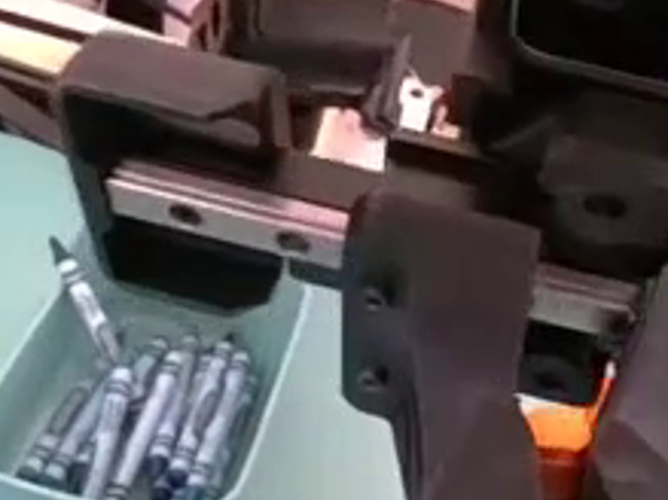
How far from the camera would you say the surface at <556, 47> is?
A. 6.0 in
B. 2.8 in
A
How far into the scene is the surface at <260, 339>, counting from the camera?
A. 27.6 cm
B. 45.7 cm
B
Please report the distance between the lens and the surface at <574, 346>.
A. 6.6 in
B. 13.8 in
A
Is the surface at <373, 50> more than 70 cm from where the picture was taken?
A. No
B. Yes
A
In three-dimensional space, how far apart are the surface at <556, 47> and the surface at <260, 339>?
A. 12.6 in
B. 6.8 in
A
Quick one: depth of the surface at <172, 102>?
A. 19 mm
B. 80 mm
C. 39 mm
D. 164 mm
D
